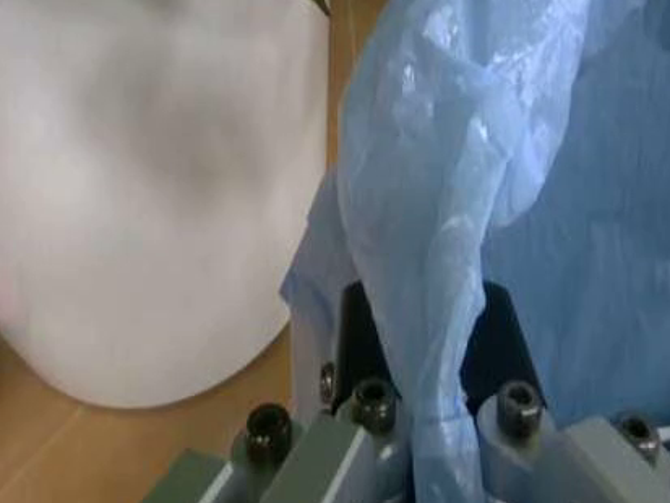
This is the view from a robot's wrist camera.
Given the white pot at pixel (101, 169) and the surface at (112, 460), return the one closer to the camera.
white pot at pixel (101, 169)
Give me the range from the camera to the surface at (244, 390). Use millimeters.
488
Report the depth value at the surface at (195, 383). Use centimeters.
46.6
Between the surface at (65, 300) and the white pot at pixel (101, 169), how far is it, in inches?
4.3
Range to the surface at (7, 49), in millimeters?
241
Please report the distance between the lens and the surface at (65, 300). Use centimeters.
36.8
